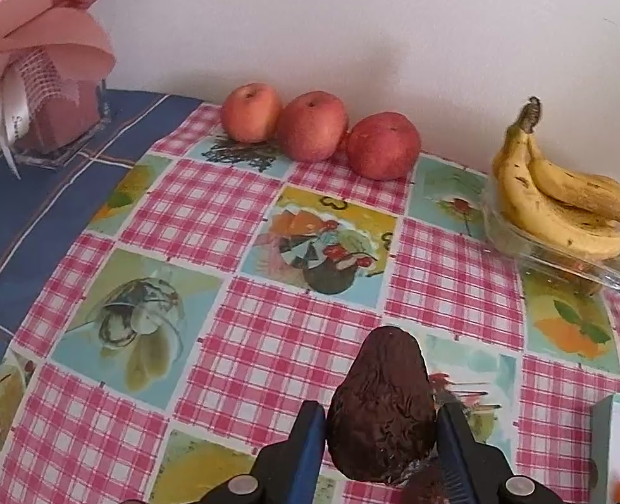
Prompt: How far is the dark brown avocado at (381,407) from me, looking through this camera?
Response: Depth: 4.1 in.

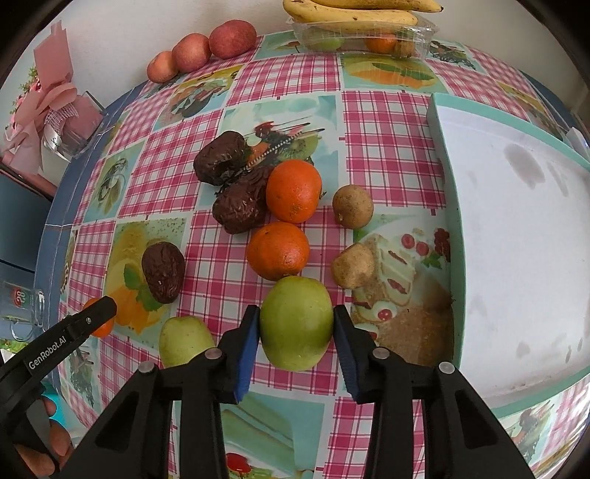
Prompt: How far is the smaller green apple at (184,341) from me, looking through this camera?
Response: Depth: 4.4 in.

